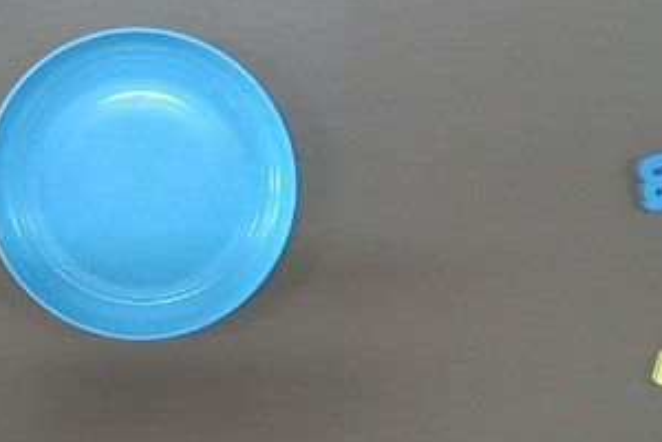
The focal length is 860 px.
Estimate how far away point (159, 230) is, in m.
0.558
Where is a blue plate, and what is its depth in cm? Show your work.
Location: (137, 162)
Edge pixels: (139, 29), (139, 339)
Size in the image = 339 - 29 = 310 px
Actual size ≈ 19.5 cm
Distance = focal length · actual size / size in the image = 860 · 19.5 / 310 = 54.1 cm
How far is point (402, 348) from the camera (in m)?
0.580
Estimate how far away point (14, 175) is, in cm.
54.4
